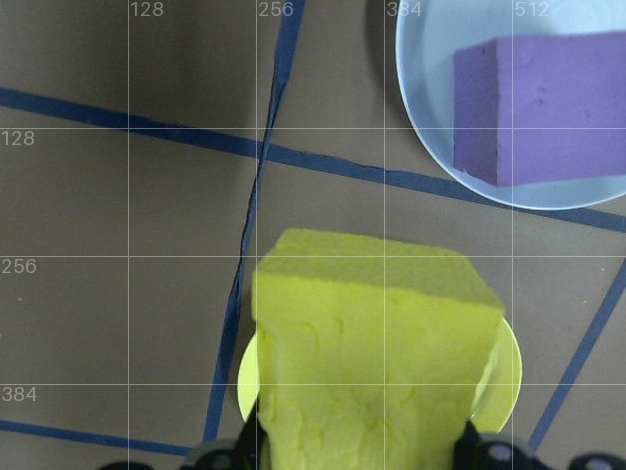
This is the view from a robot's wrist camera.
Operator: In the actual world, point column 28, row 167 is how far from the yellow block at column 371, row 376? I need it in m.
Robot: 0.246
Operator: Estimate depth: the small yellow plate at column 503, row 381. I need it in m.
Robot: 0.324
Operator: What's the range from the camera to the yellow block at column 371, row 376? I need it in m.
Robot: 0.116
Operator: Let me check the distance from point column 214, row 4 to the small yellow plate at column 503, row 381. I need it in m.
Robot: 0.287
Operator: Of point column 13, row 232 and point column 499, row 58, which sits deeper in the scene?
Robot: point column 13, row 232
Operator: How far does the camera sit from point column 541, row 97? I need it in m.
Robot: 0.194
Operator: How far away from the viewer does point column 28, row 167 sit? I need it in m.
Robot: 0.275
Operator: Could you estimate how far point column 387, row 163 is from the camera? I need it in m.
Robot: 0.277
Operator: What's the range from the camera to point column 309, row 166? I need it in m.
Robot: 0.277
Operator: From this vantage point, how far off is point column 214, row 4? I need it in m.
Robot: 0.242
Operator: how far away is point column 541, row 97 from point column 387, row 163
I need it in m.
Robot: 0.097
